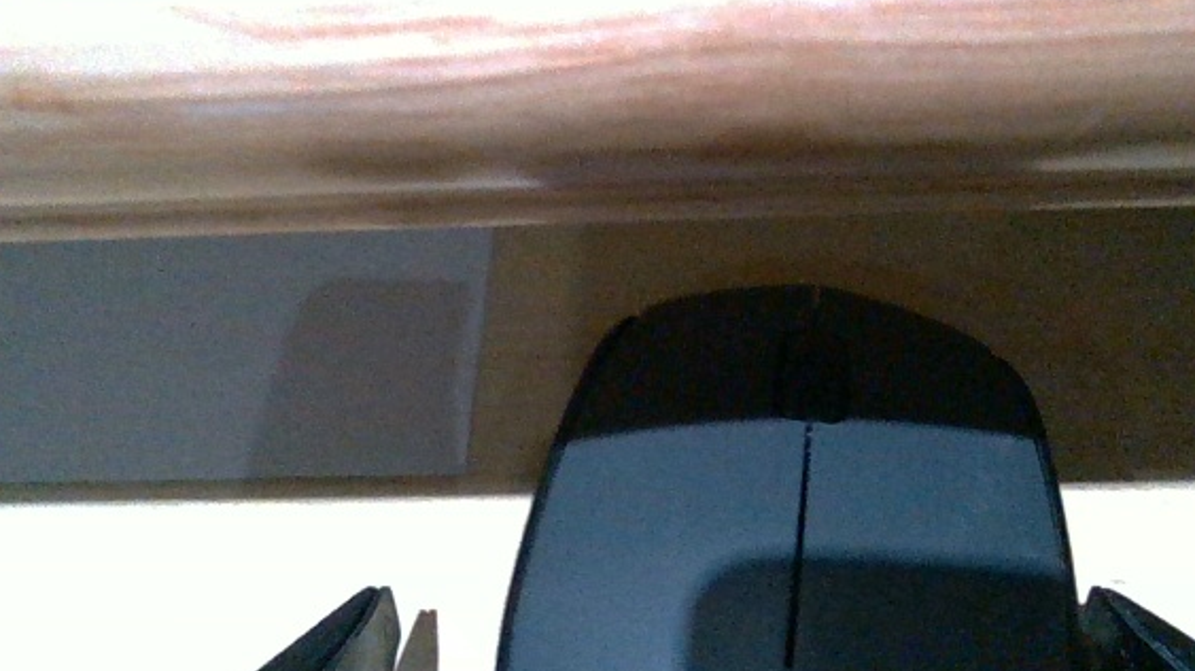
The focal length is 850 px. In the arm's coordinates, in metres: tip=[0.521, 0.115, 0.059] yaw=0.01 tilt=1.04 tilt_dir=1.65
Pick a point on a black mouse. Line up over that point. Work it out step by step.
Black mouse: pixel (788, 608)
Where the gripper would land: (716, 613)
Gap right in the picture: about 0.008 m
Gap up in the picture: about -0.004 m
Picture right, in the arm's axes = (cos(yaw), sin(yaw)) = (cos(0.01), sin(0.01)) = (1.000, 0.010)
Picture up, in the arm's axes = (-sin(yaw), cos(yaw)) = (-0.010, 1.000)
Move = gap right * picture right + gap up * picture up = 0.008 * (1.000, 0.010) + (-0.004) * (-0.010, 1.000) = (0.008, -0.004) m
Goal = tip + move = (0.521, 0.115) + (0.008, -0.004) = (0.529, 0.111) m
Length of the move = sqrt(0.008^2 + (-0.004)^2) = 0.009 m
Lined up to begin with (within 0.02 m)? 0.009 < 0.02, so yes
